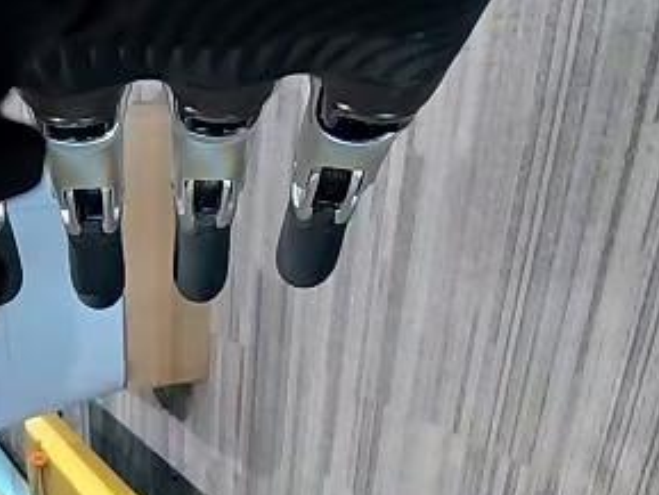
**Question:** what depth is the surface at (559, 181) at
(a) 43.9cm
(b) 136.8cm
(c) 93.6cm
(d) 64.1cm
**Answer:** (d)

**Question:** Between the surface at (311, 181) and the surface at (573, 404), how far is it?
(a) 184.5cm
(b) 55.3cm
(c) 30.3cm
(d) 101.0cm
**Answer:** (b)

**Question:** which one closer to camera, the surface at (637, 254) or the surface at (311, 181)?
(a) the surface at (311, 181)
(b) the surface at (637, 254)
**Answer:** (a)

